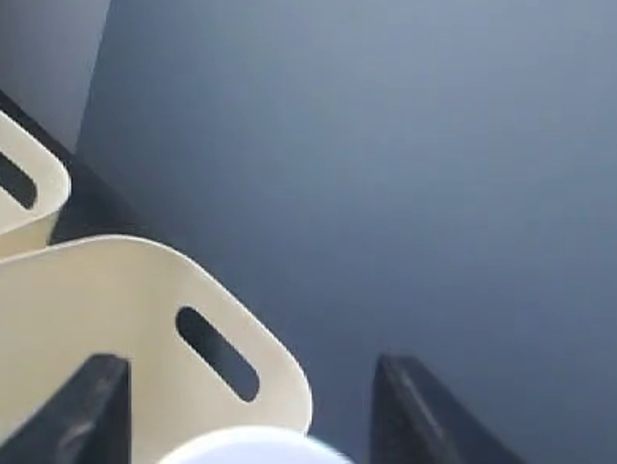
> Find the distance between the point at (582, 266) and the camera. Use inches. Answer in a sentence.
Measured from the camera, the point at (582, 266) is 26.5 in away.
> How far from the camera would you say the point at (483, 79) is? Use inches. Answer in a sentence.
The distance between the lens and the point at (483, 79) is 27.1 in.
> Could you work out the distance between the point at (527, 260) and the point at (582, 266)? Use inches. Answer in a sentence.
The distance from the point at (527, 260) to the point at (582, 266) is 1.9 in.
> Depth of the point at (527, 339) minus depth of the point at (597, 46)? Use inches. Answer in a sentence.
Along the optical axis, the point at (527, 339) is offset behind the point at (597, 46) by 3.9 in.
